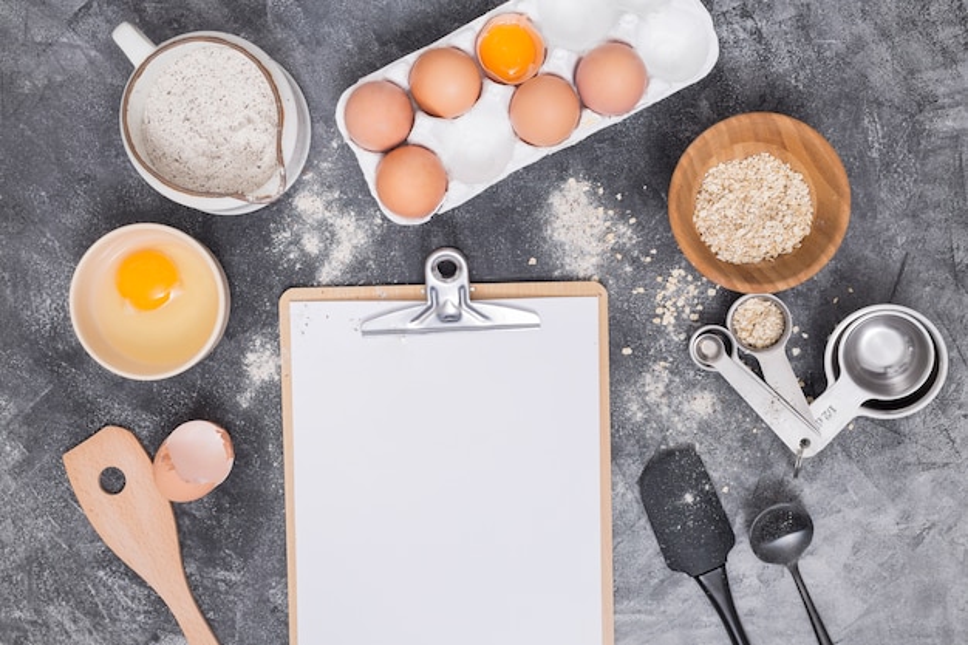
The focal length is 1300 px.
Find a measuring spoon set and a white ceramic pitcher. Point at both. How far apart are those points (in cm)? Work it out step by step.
Measuring spoon set: at (854, 371), depth ≈ 87.8 cm
White ceramic pitcher: at (283, 101), depth ≈ 85.0 cm
Gap in the image plane ≈ 42.1 cm
Depth gap = 87.8 − 85.0 = 2.8 cm
Distance = √(gap in the image plane² + depth gap²) = √(42.1² + 2.8²) = 42.2 cm
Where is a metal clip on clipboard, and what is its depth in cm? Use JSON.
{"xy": [449, 305], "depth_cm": 88.3}
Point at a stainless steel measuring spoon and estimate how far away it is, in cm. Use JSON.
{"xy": [755, 390], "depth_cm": 86.9}
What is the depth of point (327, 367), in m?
0.90
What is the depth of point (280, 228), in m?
0.90
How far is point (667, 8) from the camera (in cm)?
83.8
